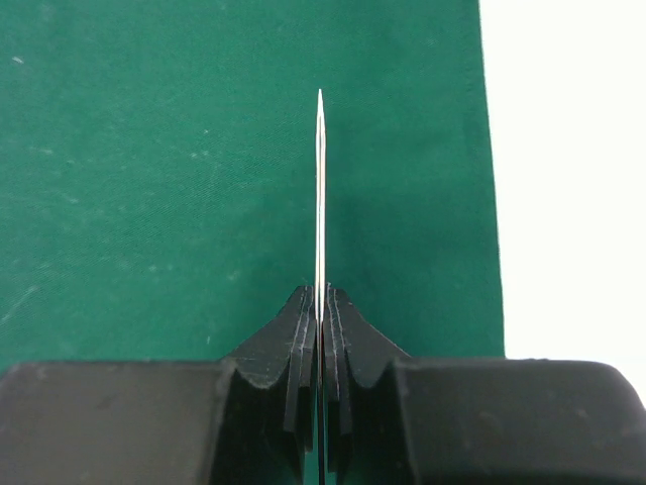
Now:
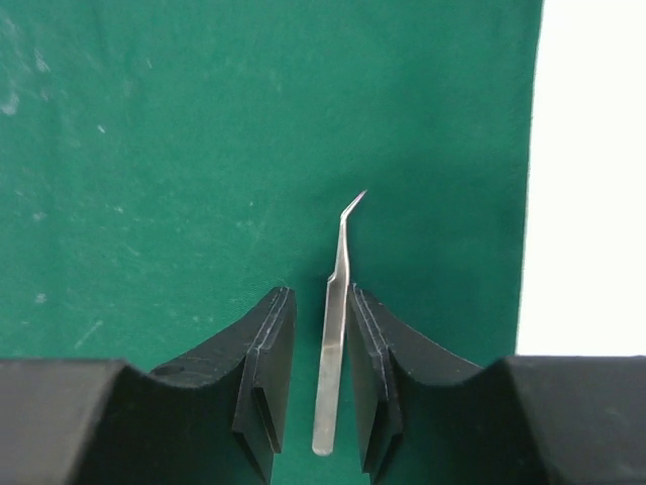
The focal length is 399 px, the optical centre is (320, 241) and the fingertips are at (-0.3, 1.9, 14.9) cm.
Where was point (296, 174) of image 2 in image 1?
[252, 96]
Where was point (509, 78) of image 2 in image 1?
out of view
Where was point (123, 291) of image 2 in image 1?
[60, 246]
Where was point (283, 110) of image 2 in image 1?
[230, 30]
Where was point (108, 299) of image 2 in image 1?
[41, 258]
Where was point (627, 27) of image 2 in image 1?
out of view
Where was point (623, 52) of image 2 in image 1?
out of view
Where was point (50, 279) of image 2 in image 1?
out of view
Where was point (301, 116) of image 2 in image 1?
[250, 36]
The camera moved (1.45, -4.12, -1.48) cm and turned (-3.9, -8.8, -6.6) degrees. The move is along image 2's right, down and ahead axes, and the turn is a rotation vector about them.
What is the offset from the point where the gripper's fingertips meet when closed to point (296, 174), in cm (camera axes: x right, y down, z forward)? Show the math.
Same point in image 1: (252, 96)
Lens distortion: small
With the camera's turn undone = (252, 96) rotated by (3.9, 8.8, 6.6) degrees = (332, 63)
Parallax in y = 63 − 174 = -111 px
Pixels from centre = 63 − 241 = -178 px
Depth = (focal length × move down − pixels from centre × move ahead) / parallax = (399 × (-4.12) − (-178) × (-1.48)) / (-111) = (-1643.88 − 263.44) / (-111) = -1907.32 / (-111) = 17.2 cm
Right of the camera = (x − centre x) × depth / focal length = (296 − 320) × 17.2 / 399 = -1.0 cm
Down from the camera = (y − centre y) × depth / focal length = (174 − 241) × 17.2 / 399 = -2.9 cm
From the fingertips = (right, down, depth) − fingertips = (-1.0, -2.9, 17.2) − (-0.3, 1.9, 14.9) = (-0.7, -4.8, 2.3) cm
Would the fingertips close on that exact spot? no
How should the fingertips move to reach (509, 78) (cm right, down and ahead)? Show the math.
Same point in image 1: out of view, so can't triangulate
Depth by eye ≈ 16.2 cm
Right of the camera = (x − centre x) × depth / focal length = (509 − 320) × 16.2 / 399 = 7.7 cm
Down from the camera = (y − centre y) × depth / focal length = (78 − 241) × 16.2 / 399 = -6.6 cm
From the fingertips = (right, down, depth) − fingertips = (7.7, -6.6, 16.2) − (-0.3, 1.9, 14.9) = (8.0, -8.5, 1.3) cm
Would the fingertips close on that exact spot? no
